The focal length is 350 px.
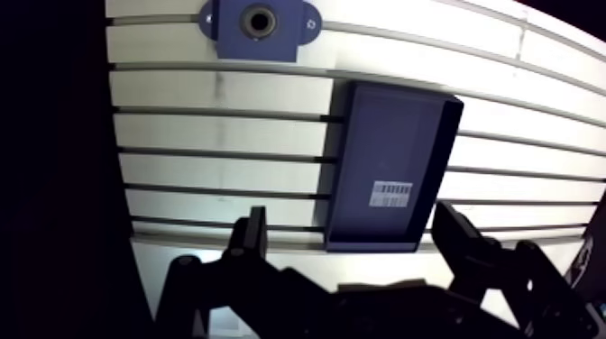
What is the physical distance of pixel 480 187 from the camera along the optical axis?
16.64 inches

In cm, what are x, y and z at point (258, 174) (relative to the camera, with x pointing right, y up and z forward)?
(-3.6, -0.2, 39.8)

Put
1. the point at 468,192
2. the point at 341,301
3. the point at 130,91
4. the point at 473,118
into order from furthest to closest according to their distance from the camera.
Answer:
the point at 468,192, the point at 473,118, the point at 130,91, the point at 341,301

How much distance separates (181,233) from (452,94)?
1.241 ft

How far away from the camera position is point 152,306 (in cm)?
49.1

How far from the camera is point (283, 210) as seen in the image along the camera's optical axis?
0.425 meters

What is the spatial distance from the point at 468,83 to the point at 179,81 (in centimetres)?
32.1

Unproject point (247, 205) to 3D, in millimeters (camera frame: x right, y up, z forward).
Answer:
(-51, -39, 419)

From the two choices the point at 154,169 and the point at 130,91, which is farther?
the point at 154,169

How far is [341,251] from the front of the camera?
0.432 m

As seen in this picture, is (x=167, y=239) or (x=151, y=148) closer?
(x=151, y=148)

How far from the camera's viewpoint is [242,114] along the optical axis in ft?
1.206

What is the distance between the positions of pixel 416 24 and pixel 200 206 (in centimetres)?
32.6

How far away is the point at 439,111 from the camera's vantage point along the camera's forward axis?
360mm

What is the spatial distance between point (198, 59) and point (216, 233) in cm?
22.5

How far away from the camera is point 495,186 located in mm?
424

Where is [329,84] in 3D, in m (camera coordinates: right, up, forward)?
(0.041, 0.092, 0.349)

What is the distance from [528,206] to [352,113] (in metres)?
0.351

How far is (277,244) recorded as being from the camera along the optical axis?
0.449 metres

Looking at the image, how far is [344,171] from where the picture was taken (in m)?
0.371

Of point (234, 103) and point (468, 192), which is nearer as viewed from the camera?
point (234, 103)

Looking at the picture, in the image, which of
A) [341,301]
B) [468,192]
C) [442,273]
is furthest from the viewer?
[442,273]

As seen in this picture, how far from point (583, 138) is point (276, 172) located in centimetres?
47.4
